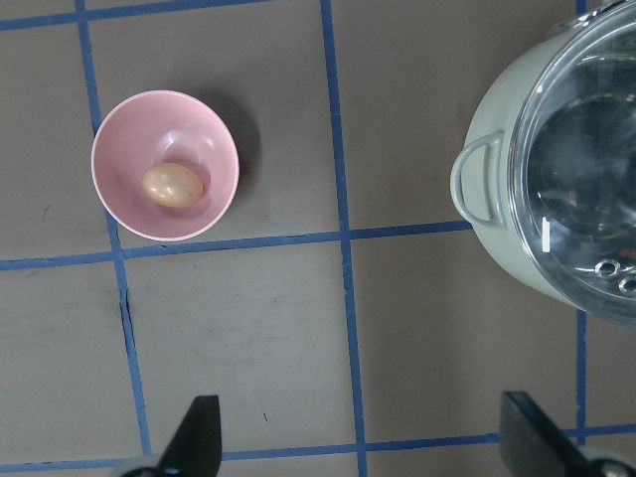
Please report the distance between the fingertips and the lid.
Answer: 36.1 centimetres in a straight line.
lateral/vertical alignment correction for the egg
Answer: Move 15.4 centimetres to the left and 8.1 centimetres up to align with the egg.
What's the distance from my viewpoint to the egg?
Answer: 43.5 centimetres from the camera.
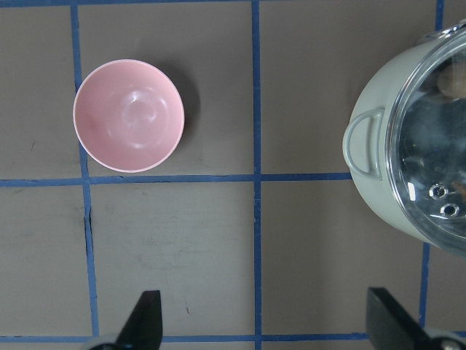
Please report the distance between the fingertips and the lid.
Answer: 36.0 centimetres in a straight line.
